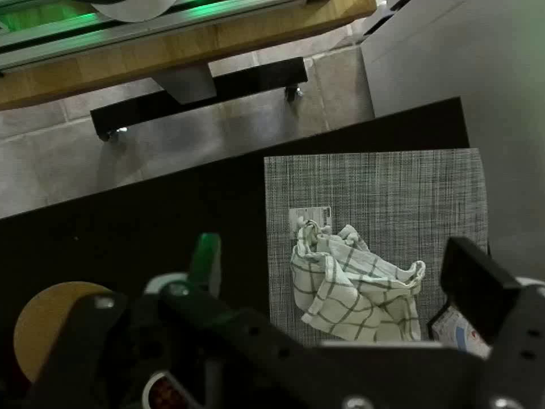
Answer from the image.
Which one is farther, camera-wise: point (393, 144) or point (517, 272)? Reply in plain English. Farther: point (517, 272)
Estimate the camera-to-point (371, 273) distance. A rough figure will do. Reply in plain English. Estimated at 22 in.
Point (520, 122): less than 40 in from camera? Yes.
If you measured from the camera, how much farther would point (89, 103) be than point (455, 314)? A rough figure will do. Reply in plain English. 27 in behind.
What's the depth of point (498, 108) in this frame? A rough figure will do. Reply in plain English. I'd estimate 30 in.
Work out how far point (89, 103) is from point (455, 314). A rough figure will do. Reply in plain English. Looks like 47 in.
